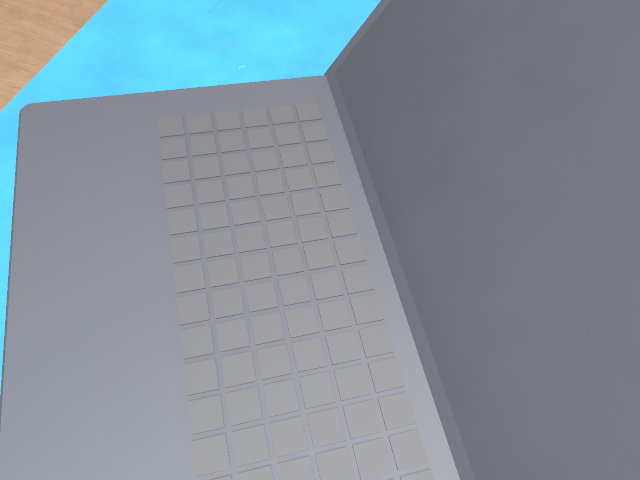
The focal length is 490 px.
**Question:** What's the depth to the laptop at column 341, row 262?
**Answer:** around 0.294 m

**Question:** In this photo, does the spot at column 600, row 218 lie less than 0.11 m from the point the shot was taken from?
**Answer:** no

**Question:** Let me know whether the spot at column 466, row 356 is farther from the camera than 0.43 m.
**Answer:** no

